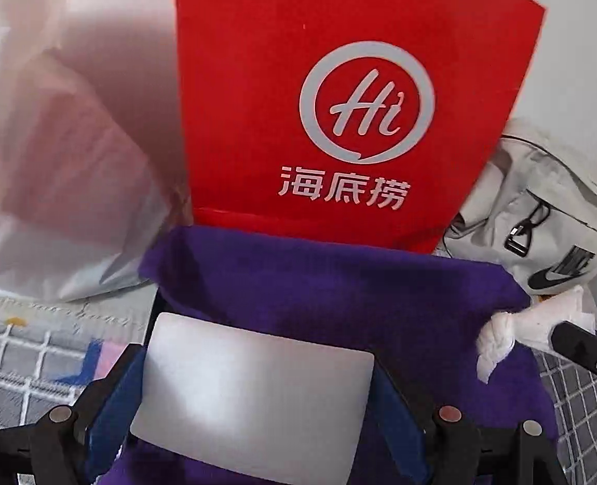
The distance between the lens and the surface at (495, 203) is 271 mm.
distance from the surface at (165, 358) to the surface at (151, 93) is roughly 248 mm
The depth of the surface at (467, 423) is 67 mm.
The surface at (151, 93) lies at roughly 246 mm from the camera.
